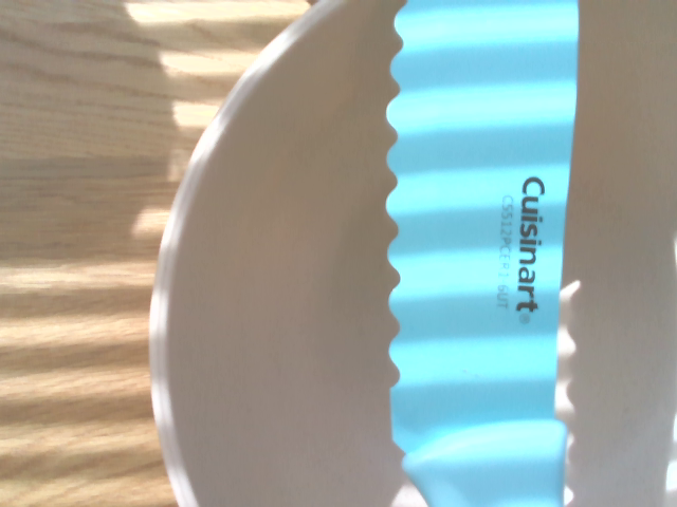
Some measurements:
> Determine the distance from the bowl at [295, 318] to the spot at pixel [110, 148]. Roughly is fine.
about 10cm
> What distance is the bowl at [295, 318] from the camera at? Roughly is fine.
about 21cm
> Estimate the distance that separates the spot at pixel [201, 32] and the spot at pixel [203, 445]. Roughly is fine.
about 16cm
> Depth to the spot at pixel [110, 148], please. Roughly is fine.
about 24cm
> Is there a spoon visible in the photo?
No, there is no spoon.
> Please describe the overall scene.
A light blue Cuisinart knife with a wavy edge lies in a pale, round bowl or plate. The dish rests on a light brown wooden surface. Bands of bright light and shadow fall across the scene.
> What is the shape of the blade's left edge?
The left edge of the blade is wavy, with a series of rounded scallops.
